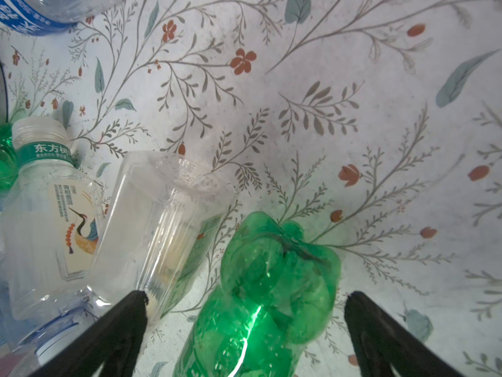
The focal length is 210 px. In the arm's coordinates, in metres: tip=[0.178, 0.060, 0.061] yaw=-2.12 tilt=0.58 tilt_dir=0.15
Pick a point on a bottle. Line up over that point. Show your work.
Bottle: pixel (35, 17)
Where the gripper would land: (280, 260)
Offset right in the picture ≈ -0.217 m
Offset up in the picture ≈ 0.186 m
Picture right, in the arm's axes = (cos(yaw), sin(yaw)) = (cos(-2.12), sin(-2.12)) = (-0.522, -0.853)
Picture up, in the arm's axes = (-sin(yaw), cos(yaw)) = (0.853, -0.522)
Move = offset right * picture right + offset up * picture up = -0.217 * (-0.522, -0.853) + 0.186 * (0.853, -0.522) = (0.272, 0.088) m
Target = tip + move = (0.178, 0.060) + (0.272, 0.088) = (0.450, 0.148) m
Distance to move = sqrt(0.272^2 + 0.088^2) = 0.286 m
Already lined up (within 0.02 m)? 0.286 >= 0.02, so no
